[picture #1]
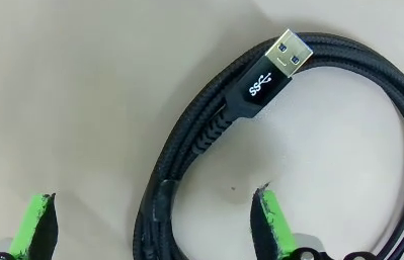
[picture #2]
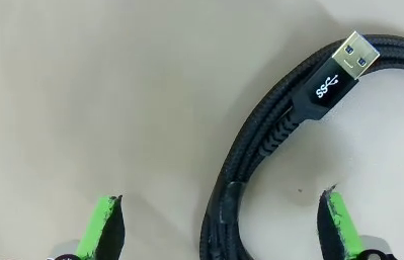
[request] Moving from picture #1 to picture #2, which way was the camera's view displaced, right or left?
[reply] left
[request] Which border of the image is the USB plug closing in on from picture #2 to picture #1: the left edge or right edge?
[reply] left edge
